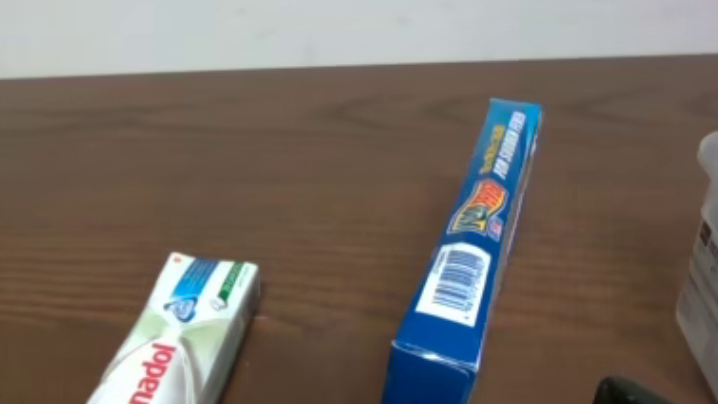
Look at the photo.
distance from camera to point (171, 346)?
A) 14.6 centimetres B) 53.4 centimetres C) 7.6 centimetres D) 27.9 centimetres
D
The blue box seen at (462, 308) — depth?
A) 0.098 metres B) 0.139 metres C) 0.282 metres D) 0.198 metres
D
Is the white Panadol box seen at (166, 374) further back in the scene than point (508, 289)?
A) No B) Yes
A
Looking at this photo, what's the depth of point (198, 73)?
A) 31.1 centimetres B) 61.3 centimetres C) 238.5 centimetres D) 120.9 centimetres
B
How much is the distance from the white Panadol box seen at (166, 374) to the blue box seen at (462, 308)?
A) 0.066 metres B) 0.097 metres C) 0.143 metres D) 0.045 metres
C
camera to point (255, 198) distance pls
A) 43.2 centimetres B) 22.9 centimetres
A
